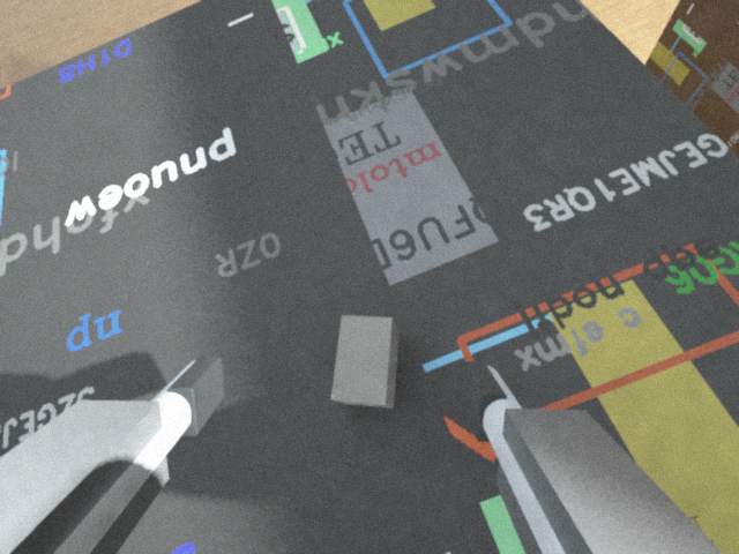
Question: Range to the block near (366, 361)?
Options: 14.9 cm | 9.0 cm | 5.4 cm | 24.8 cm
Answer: 14.9 cm

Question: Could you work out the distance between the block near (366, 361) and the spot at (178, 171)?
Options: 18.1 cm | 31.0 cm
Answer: 18.1 cm

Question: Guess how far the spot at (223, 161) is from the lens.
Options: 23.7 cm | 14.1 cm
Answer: 23.7 cm

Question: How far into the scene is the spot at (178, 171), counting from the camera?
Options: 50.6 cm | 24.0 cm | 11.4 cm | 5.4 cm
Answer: 24.0 cm

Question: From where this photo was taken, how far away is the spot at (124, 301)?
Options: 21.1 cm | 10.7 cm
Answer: 21.1 cm

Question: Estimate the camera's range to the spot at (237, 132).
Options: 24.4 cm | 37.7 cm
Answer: 24.4 cm

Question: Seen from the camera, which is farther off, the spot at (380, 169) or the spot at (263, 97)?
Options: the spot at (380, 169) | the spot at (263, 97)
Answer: the spot at (263, 97)

